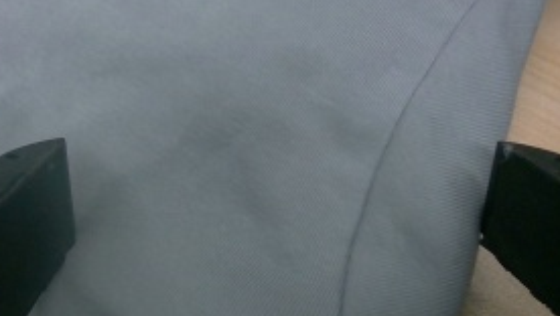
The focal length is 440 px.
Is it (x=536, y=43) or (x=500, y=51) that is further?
(x=536, y=43)

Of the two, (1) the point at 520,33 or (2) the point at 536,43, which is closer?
(1) the point at 520,33

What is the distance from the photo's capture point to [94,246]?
0.089 meters

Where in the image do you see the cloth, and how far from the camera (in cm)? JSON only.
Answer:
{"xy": [214, 65], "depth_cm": 10.3}

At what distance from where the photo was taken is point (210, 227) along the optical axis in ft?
0.302

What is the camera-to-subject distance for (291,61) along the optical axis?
105 millimetres

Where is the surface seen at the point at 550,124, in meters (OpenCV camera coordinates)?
(0.075, -0.010, 0.131)

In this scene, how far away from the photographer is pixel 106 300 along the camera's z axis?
8.6 cm

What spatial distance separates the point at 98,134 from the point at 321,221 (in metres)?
0.052

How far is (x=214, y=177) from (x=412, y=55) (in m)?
0.056

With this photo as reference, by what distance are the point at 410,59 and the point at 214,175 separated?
5.5cm

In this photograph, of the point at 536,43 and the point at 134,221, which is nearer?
the point at 134,221

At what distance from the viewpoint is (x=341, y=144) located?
0.322 ft

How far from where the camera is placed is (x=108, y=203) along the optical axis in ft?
0.301

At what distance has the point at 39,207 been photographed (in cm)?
7.3

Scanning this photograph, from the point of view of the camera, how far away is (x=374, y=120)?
10.0cm

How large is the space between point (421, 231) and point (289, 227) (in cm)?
2.6

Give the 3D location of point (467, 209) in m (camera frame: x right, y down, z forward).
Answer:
(0.037, 0.010, 0.093)
